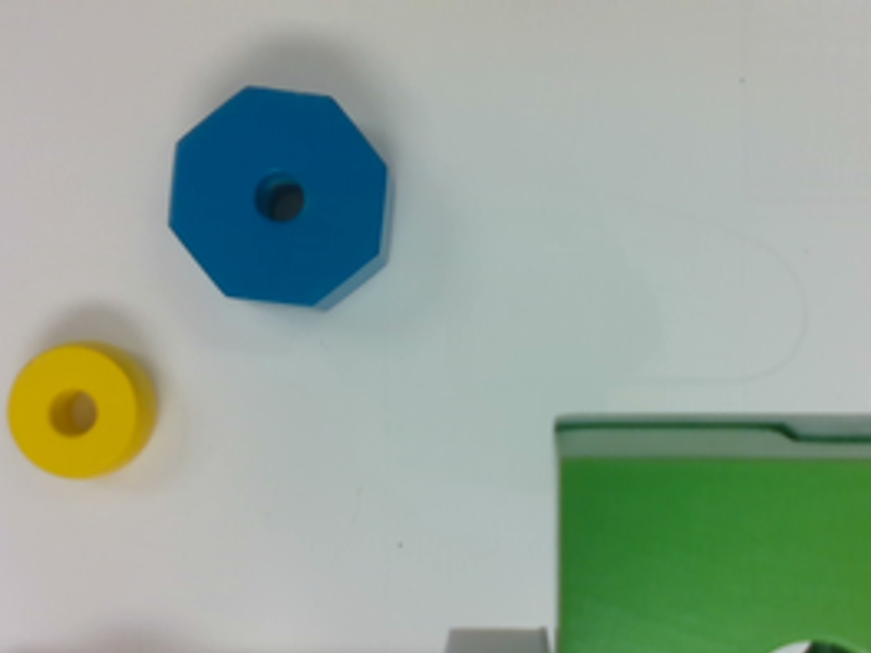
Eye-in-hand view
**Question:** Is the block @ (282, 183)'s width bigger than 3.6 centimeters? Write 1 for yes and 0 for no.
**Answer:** 1

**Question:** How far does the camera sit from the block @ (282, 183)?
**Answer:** 34.8 centimeters.

